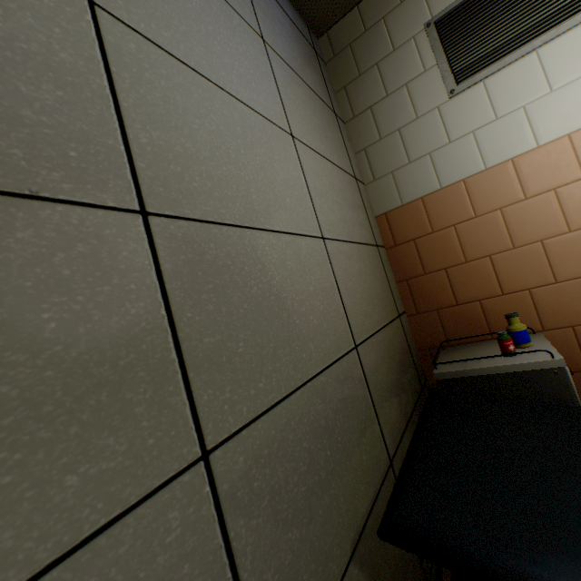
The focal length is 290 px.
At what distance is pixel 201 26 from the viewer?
3.11 feet

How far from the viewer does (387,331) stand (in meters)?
1.62

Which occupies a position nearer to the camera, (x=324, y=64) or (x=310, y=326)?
(x=310, y=326)

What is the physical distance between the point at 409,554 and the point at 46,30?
1.82 m

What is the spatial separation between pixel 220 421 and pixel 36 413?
306 millimetres

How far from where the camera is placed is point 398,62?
1952 millimetres

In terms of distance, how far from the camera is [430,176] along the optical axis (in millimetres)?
1907

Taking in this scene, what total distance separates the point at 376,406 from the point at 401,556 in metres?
0.51

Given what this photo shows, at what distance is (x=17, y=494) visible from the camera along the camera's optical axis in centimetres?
34

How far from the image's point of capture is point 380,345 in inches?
58.2

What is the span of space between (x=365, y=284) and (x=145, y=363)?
124cm

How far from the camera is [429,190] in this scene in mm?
1917

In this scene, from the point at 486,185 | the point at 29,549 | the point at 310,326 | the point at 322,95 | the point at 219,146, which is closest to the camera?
the point at 29,549

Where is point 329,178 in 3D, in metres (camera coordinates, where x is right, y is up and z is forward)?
(0.21, 0.60, 1.55)

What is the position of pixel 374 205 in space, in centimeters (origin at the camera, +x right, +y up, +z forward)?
(61, 62, 212)

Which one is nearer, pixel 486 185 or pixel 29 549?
pixel 29 549

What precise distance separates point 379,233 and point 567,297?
1109 millimetres

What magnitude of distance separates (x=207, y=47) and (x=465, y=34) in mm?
1700

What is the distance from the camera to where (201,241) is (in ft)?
2.27

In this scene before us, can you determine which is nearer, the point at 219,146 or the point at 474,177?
the point at 219,146

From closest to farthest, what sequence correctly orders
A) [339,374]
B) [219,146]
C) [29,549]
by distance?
[29,549] < [219,146] < [339,374]

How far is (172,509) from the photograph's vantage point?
48cm

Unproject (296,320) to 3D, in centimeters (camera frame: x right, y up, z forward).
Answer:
(2, -9, 92)
